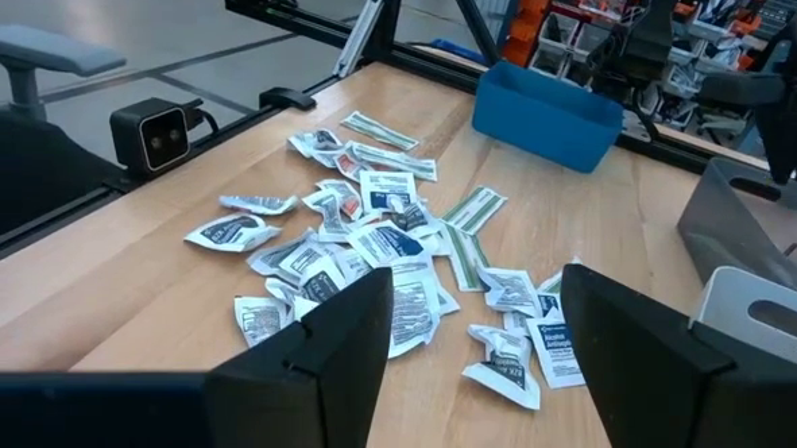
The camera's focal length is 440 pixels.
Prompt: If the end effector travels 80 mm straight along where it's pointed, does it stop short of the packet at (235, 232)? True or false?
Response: true

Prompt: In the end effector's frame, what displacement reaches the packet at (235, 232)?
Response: In the end effector's own frame, reaching the packet at (235, 232) takes a move of 156 mm to the left, 74 mm down and 193 mm forward.

